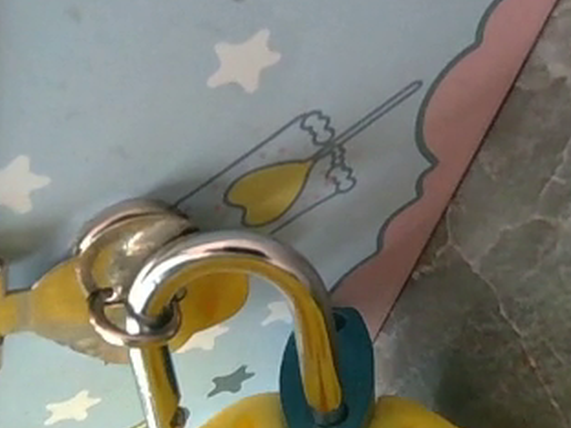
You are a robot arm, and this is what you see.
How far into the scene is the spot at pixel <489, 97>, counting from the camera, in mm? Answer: 83 mm
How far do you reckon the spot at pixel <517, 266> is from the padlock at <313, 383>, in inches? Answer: 1.1 in
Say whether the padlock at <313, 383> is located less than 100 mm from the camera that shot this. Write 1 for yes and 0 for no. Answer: 1
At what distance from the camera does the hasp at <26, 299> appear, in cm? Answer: 7.7 cm
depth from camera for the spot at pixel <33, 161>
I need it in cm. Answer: 6.9 cm
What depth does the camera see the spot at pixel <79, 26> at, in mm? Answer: 62 mm
